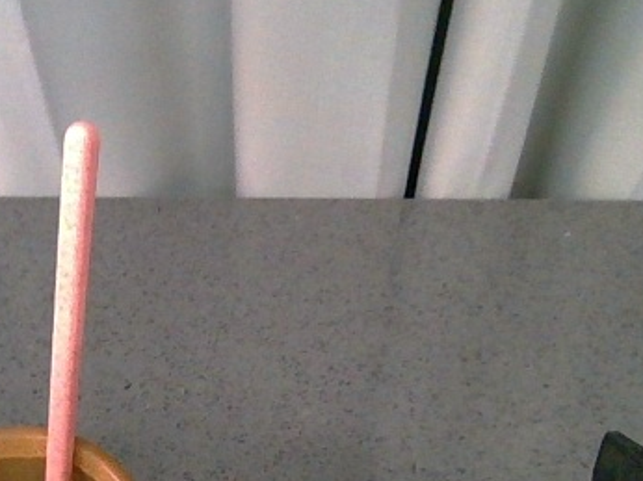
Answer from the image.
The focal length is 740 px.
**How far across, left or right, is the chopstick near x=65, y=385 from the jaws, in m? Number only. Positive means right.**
-0.048

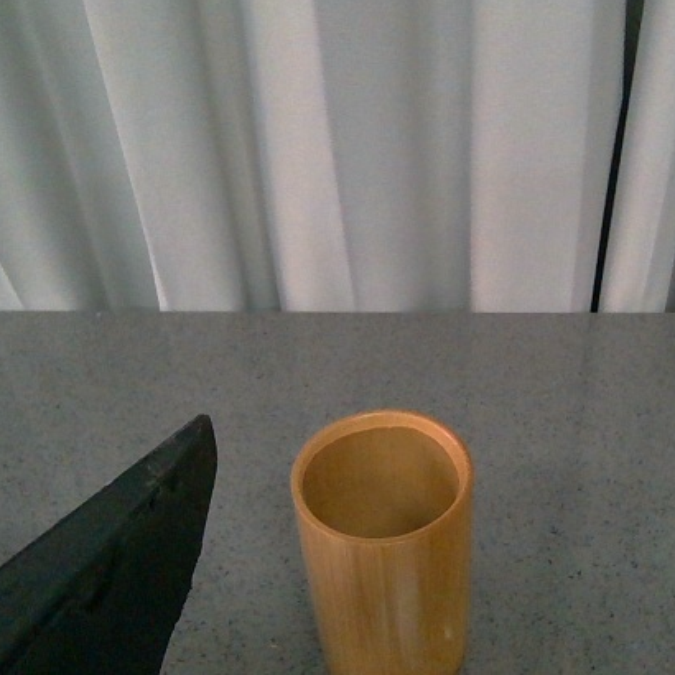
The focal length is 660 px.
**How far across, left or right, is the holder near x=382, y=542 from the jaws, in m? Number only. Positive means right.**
-0.023

